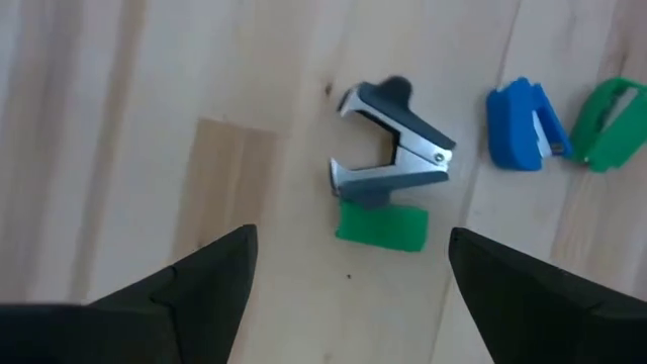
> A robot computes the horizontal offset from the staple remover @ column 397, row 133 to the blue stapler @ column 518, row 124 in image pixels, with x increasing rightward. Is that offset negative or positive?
Positive.
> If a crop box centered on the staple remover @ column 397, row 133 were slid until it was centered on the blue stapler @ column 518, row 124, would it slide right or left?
Right.
